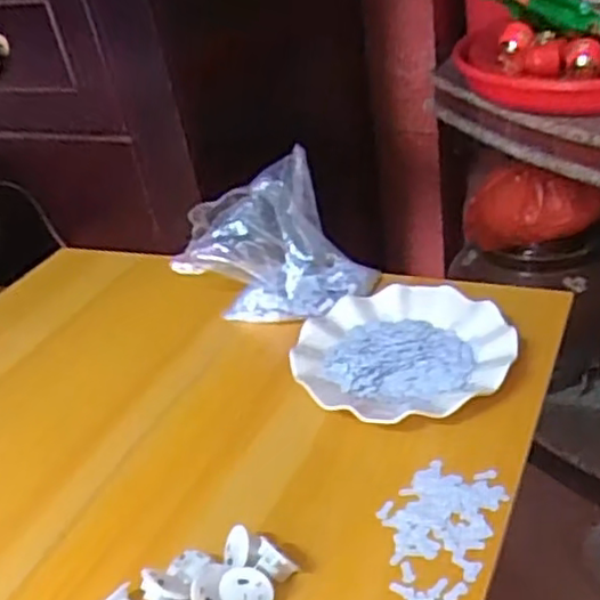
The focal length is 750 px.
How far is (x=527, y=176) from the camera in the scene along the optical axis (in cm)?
115.3

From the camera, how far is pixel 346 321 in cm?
69.5

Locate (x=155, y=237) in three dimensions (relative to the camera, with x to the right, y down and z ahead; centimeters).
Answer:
(-16.2, -6.4, 92.0)

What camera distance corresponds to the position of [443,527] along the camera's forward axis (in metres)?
0.479

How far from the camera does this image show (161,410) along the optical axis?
641mm

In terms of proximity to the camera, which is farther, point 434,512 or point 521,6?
point 521,6

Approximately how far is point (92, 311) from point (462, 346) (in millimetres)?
394

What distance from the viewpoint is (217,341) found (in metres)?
0.724

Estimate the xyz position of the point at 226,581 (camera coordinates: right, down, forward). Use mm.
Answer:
(-45, 171, 444)

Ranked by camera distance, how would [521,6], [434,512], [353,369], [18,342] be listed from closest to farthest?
[434,512], [353,369], [18,342], [521,6]

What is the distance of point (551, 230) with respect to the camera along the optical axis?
114.4 cm

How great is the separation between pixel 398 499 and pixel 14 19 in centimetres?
61.7

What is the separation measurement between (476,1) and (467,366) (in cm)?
74.2

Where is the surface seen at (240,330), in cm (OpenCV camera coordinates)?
(-5.5, 3.3, 73.9)

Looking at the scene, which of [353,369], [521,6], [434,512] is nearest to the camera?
[434,512]

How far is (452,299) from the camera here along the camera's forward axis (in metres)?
0.689

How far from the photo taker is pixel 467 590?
1.426ft

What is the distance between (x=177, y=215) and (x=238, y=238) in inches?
6.92

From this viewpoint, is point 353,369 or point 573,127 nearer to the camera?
point 353,369

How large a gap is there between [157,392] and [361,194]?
882 millimetres

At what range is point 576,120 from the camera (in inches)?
36.75

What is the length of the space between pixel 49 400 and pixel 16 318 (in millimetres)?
156

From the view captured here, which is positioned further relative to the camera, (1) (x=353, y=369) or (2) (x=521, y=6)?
(2) (x=521, y=6)
